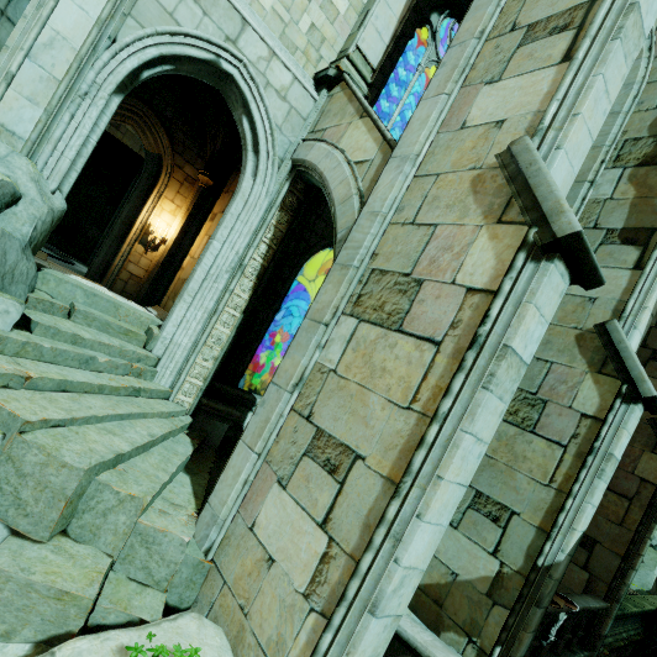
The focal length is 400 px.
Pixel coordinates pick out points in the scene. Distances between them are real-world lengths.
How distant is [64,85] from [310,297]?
28.4ft

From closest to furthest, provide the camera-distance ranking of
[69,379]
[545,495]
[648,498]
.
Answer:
[69,379] → [545,495] → [648,498]

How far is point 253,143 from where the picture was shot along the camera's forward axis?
25.5 ft

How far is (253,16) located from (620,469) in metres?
13.4

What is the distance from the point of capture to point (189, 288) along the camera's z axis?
764cm

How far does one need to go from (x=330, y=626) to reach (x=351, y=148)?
645cm

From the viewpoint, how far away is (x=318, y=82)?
834cm

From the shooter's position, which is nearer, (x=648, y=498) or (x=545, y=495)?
(x=545, y=495)

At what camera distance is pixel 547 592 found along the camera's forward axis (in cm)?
596

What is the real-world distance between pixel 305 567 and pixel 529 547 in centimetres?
433

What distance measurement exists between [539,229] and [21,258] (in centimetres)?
642

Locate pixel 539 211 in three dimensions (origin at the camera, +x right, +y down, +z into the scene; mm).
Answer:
(1868, -1035, 3681)

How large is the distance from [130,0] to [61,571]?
762cm

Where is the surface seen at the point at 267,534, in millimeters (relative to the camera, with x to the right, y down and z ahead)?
(-683, 2265, 4228)

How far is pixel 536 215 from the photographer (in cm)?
370

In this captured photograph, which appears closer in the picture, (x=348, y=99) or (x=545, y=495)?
(x=545, y=495)

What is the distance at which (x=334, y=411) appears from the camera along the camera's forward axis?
4.36 m

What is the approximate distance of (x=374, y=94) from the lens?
30.5 ft

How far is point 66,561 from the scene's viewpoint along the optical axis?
3.83m

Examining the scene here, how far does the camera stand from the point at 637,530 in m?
9.83

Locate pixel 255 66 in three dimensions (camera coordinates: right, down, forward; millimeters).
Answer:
(-1357, -4738, 7285)

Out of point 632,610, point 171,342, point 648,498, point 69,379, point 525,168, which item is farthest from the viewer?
point 632,610

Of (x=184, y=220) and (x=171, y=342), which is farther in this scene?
(x=184, y=220)
